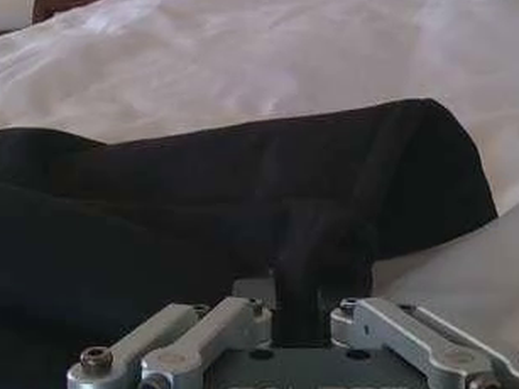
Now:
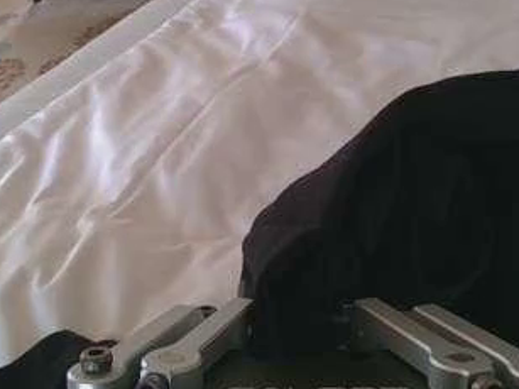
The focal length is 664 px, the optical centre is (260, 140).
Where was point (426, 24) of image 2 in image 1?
[265, 6]
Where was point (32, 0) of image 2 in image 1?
out of view
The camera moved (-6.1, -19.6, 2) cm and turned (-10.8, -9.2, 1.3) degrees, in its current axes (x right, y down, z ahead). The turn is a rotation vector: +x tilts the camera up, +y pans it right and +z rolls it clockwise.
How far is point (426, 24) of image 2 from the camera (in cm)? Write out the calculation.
In image 1: (265, 6)
Lens distortion: small
Without the rotation = (265, 6) rotated by (10.8, 9.2, -1.3) degrees = (372, -136)
Shift in y = -136 - 24 = -160 px
Pixels from centre = -136 - 140 = -276 px
Depth = (focal length * move down - pixels from centre * move ahead) / shift = (664 * (-19.6) - (-276) * 2) / (-160) = (-13014.4 - (-552)) / (-160) = -12462.4 / (-160) = 77.9 cm
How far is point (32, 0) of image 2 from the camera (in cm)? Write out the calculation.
In image 1: out of view, so can't triangulate
Estimated depth ≈ 400.4 cm
